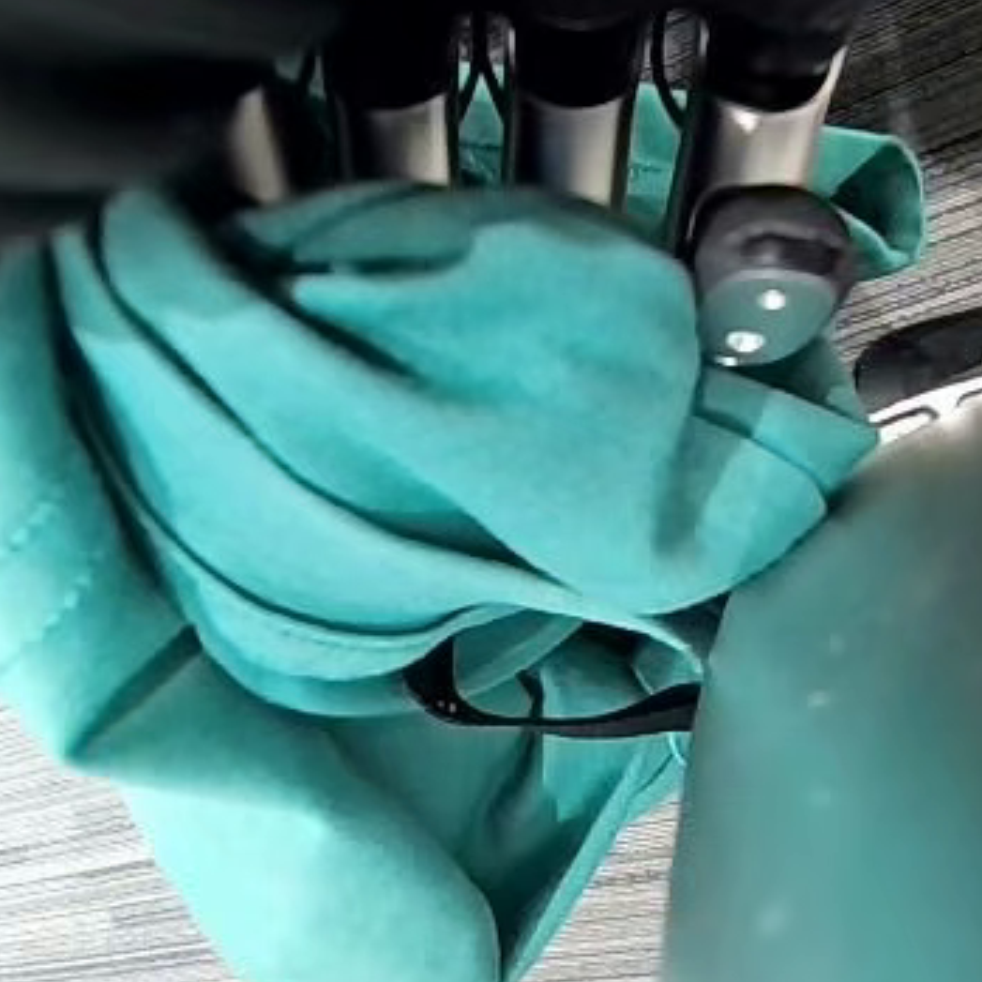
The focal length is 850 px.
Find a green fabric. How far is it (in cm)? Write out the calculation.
Position in the image: (192, 482)
Endpoints: (93, 773), (662, 253)
Apparent size = √((662 - 93)² + (773 - 253)²) = 771 px
True size ≈ 8.1 cm
Depth = focal length × true size / apparent size = 850 × 8.1 / 771 = 8.9 cm
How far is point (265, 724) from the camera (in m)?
0.103
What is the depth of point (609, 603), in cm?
8.8
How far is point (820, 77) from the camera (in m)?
0.077
